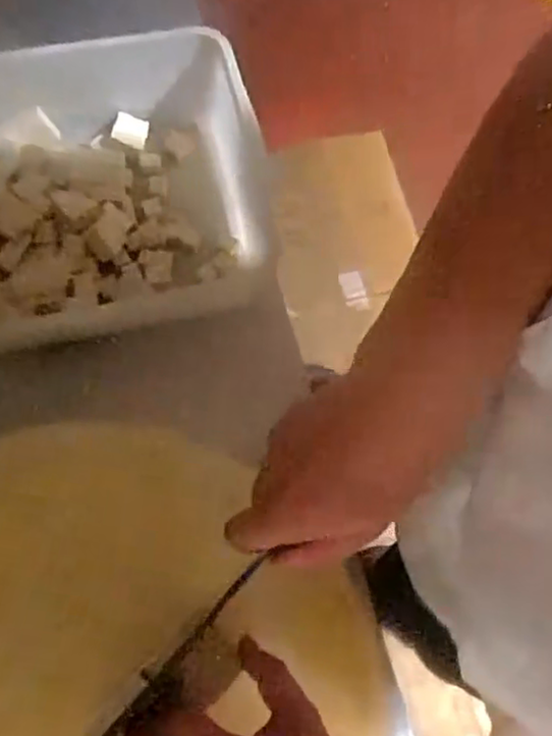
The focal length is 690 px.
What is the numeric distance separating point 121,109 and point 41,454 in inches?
14.71

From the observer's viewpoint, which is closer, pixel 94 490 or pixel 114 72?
pixel 94 490

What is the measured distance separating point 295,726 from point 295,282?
1241 mm

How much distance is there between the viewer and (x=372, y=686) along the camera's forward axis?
541 millimetres

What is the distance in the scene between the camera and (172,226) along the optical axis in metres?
0.698

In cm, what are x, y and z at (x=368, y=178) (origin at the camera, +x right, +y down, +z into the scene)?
(22.5, -47.0, 175.1)

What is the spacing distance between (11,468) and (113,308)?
17.7 centimetres

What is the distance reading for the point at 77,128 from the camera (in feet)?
2.376

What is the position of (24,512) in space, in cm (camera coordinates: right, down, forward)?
(-21.0, 12.0, 55.6)

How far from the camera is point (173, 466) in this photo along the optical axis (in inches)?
22.95

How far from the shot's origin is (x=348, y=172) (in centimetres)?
173.4

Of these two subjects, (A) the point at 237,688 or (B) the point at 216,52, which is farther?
(B) the point at 216,52

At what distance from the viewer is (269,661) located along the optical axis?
1.550ft

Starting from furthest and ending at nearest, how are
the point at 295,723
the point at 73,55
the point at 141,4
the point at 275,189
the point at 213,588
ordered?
1. the point at 275,189
2. the point at 141,4
3. the point at 73,55
4. the point at 213,588
5. the point at 295,723

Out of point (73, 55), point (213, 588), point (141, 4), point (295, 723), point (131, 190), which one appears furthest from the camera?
point (141, 4)

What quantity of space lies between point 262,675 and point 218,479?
172 millimetres

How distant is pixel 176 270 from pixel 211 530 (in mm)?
254

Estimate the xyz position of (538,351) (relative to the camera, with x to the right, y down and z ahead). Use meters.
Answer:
(0.124, -0.008, 0.338)

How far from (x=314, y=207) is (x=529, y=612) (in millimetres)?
1467

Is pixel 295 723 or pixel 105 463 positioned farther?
pixel 105 463

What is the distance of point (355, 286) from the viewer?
64.48 inches

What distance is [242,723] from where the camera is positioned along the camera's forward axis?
1.439ft

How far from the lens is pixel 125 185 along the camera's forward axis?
696mm
